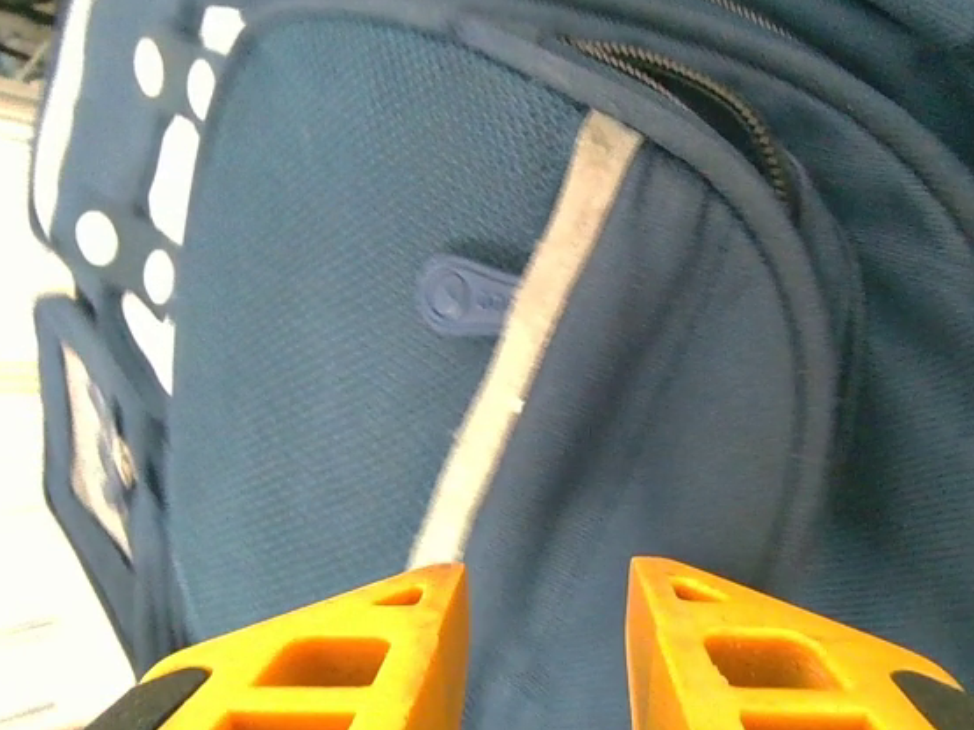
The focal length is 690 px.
**Question:** Which way in the image, up or down, should the robot move the bag located at (773, 390) to put it at the long zipper located at (667, 76)?
(A) down
(B) up
**Answer:** B

**Question:** Would the gripper's fingertips be short of the bag located at (773, 390) after a 0.04 metres push forward?
(A) Yes
(B) No
**Answer:** B

**Question:** Assume the gripper stays where it is. Does the long zipper located at (667, 76) need to move right to align with it?
(A) Yes
(B) No
**Answer:** B

**Question:** which way from the bag located at (773, 390) are the jaws in the image, right or left?
(A) right
(B) left
**Answer:** B

